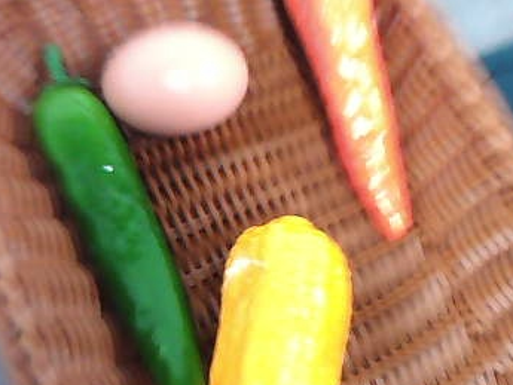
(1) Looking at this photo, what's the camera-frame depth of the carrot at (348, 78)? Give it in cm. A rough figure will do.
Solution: 27 cm
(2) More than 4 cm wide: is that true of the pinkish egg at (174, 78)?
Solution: yes
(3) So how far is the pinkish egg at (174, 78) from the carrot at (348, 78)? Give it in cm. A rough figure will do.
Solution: 7 cm
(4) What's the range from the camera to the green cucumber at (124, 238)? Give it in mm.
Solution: 257 mm
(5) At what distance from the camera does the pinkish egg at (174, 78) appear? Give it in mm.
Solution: 268 mm
